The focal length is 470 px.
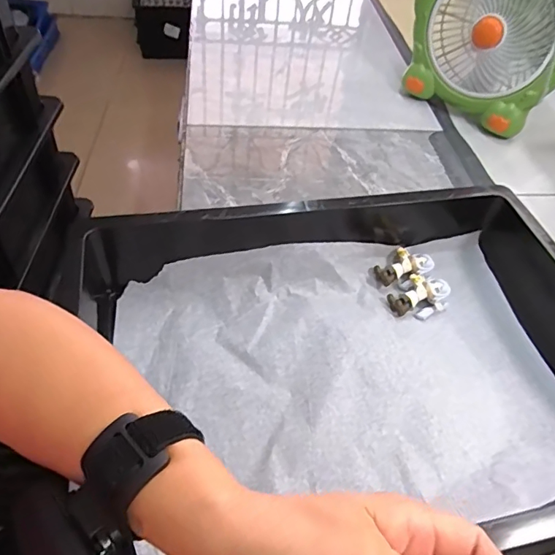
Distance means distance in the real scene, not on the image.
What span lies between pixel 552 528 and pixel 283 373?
223 millimetres

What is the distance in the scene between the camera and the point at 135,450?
0.722ft

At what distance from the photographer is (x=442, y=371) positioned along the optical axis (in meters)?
0.432

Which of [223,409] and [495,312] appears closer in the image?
[223,409]

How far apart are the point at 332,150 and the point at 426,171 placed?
13.8 cm

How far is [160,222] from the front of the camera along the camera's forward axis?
429 mm

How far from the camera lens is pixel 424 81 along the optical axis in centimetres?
75.6

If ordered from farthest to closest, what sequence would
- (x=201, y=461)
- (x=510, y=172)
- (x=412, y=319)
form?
(x=510, y=172)
(x=412, y=319)
(x=201, y=461)

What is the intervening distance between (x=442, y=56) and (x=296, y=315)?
23.05 inches

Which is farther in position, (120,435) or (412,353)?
(412,353)

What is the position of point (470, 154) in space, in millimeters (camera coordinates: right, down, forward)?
(290, -185, 692)

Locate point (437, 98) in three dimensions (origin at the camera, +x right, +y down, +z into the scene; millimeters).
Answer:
(270, -301, 771)

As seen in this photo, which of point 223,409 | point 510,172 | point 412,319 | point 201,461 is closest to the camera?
point 201,461

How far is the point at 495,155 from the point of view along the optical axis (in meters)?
0.700

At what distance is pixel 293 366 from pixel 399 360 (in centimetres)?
9.6

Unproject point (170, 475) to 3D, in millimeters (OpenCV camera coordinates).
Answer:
(-47, 87, 212)

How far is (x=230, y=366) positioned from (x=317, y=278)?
132 mm

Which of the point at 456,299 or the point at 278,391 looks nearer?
the point at 278,391

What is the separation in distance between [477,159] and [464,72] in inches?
7.96

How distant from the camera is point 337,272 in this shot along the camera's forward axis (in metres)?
0.489

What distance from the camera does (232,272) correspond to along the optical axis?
1.587 ft

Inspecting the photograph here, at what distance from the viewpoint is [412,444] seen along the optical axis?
39.6cm

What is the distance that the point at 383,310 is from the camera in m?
0.476
